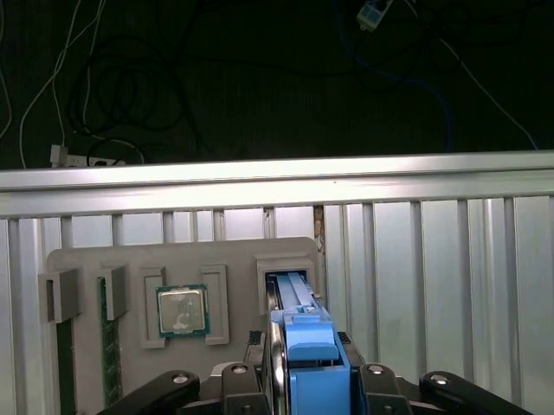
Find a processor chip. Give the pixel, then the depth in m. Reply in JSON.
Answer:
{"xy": [182, 310], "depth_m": 0.250}

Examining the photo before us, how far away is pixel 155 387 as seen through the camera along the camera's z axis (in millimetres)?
95

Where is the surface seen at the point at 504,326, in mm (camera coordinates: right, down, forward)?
(189, 95, 282)

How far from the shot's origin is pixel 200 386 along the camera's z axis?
0.337 feet

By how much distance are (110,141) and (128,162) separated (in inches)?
3.60

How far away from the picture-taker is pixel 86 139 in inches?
42.83

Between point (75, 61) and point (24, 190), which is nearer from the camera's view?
point (24, 190)

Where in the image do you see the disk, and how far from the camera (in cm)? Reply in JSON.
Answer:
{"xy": [296, 316], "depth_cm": 13.6}

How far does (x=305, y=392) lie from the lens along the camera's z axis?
0.112 m

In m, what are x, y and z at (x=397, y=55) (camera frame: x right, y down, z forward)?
(0.398, -0.516, 1.120)

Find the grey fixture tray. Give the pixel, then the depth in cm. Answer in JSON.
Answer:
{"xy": [131, 264], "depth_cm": 25.9}

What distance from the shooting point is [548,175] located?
0.283m

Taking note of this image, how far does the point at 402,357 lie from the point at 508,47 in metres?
1.289

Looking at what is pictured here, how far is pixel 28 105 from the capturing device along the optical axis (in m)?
1.086

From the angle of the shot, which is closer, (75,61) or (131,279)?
(131,279)

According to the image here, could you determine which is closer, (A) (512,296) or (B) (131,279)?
(B) (131,279)

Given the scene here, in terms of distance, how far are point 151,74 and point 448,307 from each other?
1.107 meters

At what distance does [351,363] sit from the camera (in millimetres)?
115

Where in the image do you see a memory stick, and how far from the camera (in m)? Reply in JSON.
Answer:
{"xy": [107, 346], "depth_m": 0.240}

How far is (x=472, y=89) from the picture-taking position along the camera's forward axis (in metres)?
1.138

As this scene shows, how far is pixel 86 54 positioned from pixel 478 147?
4.343ft
